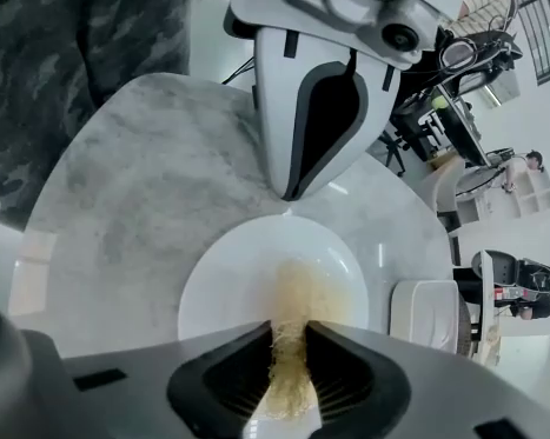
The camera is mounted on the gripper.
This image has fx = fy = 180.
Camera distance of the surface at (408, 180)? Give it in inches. 67.4 inches
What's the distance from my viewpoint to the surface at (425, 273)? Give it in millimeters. 227 millimeters
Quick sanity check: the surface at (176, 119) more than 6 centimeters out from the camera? yes
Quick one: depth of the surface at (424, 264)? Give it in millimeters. 231 millimeters
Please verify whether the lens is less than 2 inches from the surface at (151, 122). no
